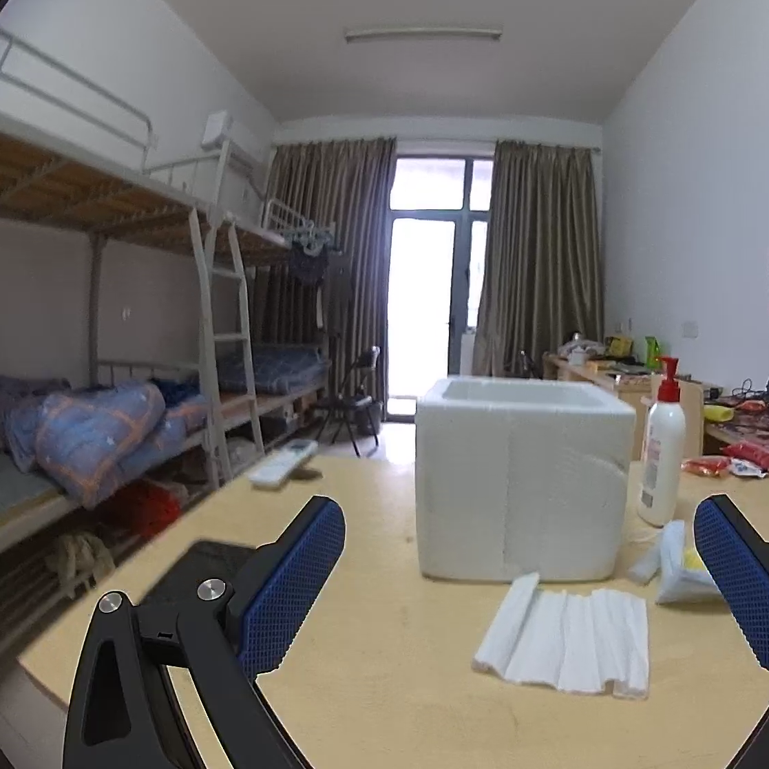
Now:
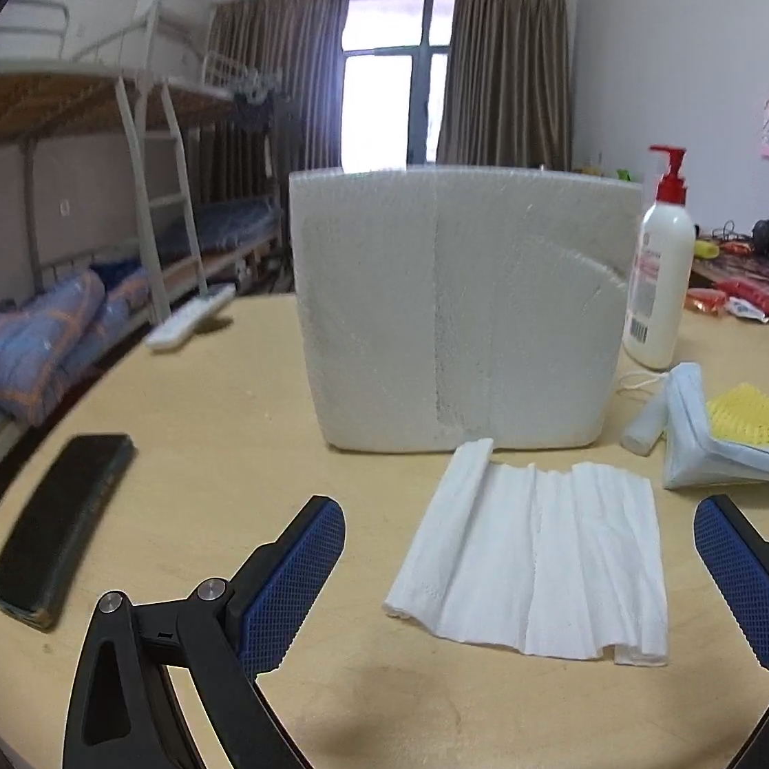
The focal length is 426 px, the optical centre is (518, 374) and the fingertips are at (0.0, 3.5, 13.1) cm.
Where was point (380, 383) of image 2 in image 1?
[467, 535]
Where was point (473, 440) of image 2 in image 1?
[526, 574]
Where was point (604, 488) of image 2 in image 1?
[613, 603]
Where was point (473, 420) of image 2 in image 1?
[527, 562]
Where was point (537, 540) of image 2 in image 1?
[567, 630]
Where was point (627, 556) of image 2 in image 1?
[624, 640]
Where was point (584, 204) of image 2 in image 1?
[598, 427]
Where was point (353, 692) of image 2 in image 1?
[449, 708]
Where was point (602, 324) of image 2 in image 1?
[612, 501]
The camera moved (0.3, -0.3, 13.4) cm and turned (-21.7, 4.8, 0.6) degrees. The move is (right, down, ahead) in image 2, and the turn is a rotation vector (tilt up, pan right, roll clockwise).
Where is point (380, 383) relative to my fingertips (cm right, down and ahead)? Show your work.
In image 1: (467, 535)
Lens distortion: small
With the camera's turn undone = (467, 535) rotated by (21.7, -4.8, -0.6) degrees = (435, 368)
Parallax in x = 435 - 380 = 55 px
Pixels from centre = 435 - 518 = -83 px
Depth = (focal length * move right - pixels from centre * move ahead) / parallax = (426 * 0.3 - (-83) * 13.4) / 55 = (127.8 - (-1112.2)) / 55 = 1240 / 55 = 22.5 cm
Right of the camera ≈ -7.6 cm
Down from the camera ≈ 0.5 cm
From the fingertips = (right, down, depth) - fingertips = (-7.6, 0.5, 22.5) - (0.0, 3.5, 13.1) = (-7.6, -3.0, 9.4) cm
Between the fingers? no
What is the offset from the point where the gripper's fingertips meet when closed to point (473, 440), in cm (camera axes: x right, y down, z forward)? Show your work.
In image 1: (526, 574)
Lens distortion: too large to triangulate
Depth ≈ 24.8 cm
Right of the camera = (x - centre x) * depth / focal length = (473 - 518) * 24.8 / 426 = -2.6 cm
Down from the camera = (y - centre y) * depth / focal length = (440 - 374) * 24.8 / 426 = 3.8 cm
From the fingertips = (right, down, depth) - fingertips = (-2.6, 3.8, 24.8) - (0.0, 3.5, 13.1) = (-2.6, 0.3, 11.7) cm
Between the fingers? no
